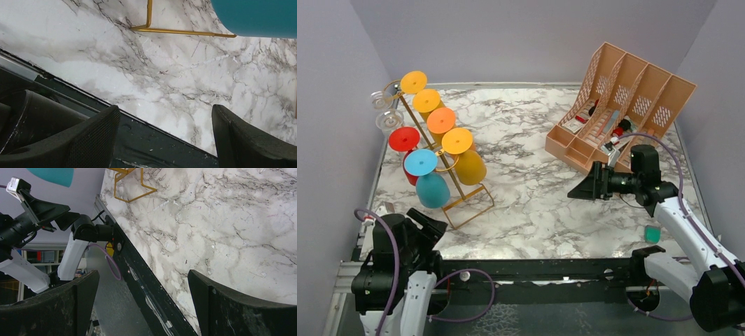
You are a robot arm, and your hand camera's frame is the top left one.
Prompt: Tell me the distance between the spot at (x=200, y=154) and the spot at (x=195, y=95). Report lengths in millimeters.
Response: around 129mm

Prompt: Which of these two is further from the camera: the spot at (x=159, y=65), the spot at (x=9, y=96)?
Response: the spot at (x=159, y=65)

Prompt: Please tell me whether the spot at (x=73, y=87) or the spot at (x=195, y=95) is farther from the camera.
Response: the spot at (x=195, y=95)

